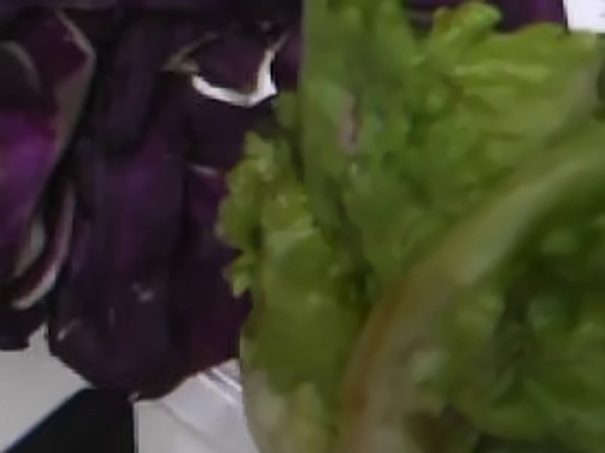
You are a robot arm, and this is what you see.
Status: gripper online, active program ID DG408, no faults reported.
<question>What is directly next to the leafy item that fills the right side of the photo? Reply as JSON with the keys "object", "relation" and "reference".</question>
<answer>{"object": "dark leafy vegetable", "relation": "next to", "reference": "leafy item on the right"}</answer>
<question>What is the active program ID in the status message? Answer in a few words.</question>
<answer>DG408</answer>
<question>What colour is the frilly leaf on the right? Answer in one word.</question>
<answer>Green</answer>
<question>Looking at this photo, what's the depth of the spot at (562, 267)? Give it in inches. Number only.</question>
<answer>6.4</answer>
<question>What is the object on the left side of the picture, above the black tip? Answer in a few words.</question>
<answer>Purple leafy vegetable</answer>
